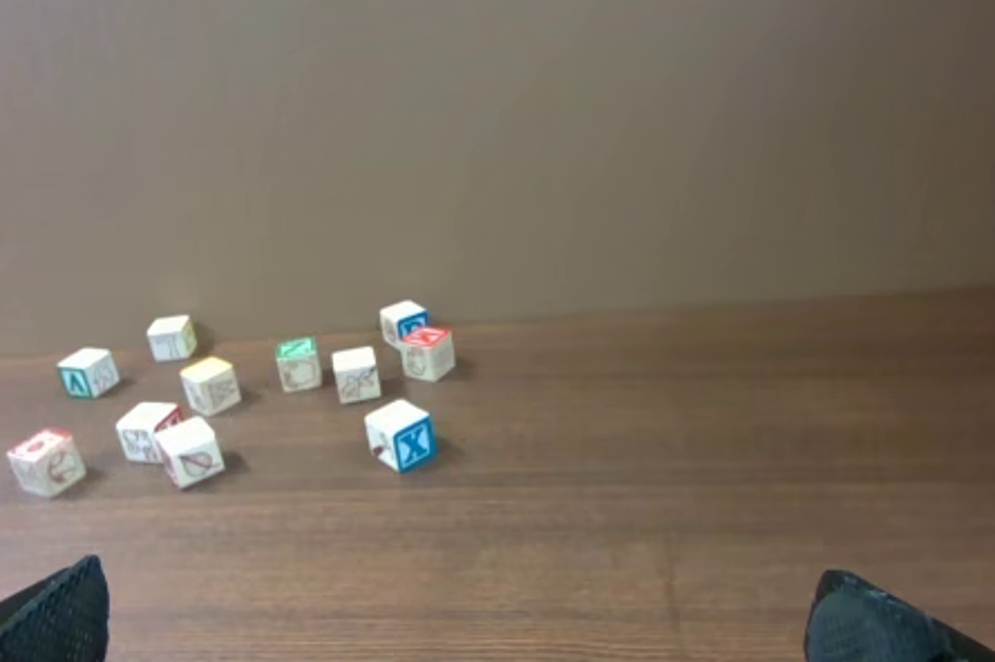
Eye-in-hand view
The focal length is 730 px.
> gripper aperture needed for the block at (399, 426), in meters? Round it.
approx. 0.04 m
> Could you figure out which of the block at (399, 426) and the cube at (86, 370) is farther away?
the cube
